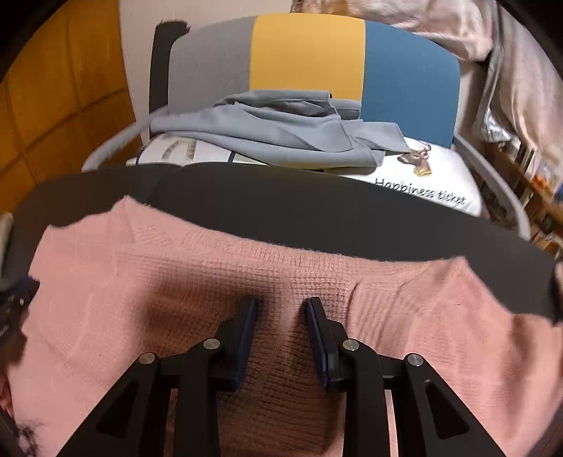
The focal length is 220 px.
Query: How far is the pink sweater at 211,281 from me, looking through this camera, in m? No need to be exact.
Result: It's 0.12 m away.
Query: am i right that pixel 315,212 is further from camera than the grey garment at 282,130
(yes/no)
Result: no
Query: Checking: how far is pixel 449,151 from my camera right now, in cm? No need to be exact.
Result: Approximately 52 cm.
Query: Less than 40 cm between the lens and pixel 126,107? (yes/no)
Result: no
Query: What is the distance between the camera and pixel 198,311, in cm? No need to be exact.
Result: 11 cm, roughly.
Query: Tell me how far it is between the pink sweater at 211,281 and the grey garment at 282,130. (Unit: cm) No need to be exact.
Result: Around 48 cm, point to point.
